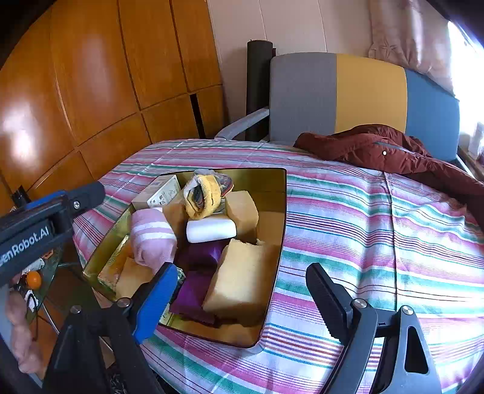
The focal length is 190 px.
For the white block @ (211, 231) versus the chair @ (333, 97), the deeper object is the chair.
In the comparison between the big sponge @ (242, 279) and the rolled sock @ (201, 195), the closer to the camera is the big sponge.
The physical length of the white block @ (211, 231) comes to roughly 2.3 in.
A grasp on the white block @ (211, 231) requires a jaw opening of about 1.1 in.
The camera is separated from the box @ (160, 191) by 12.7 in.
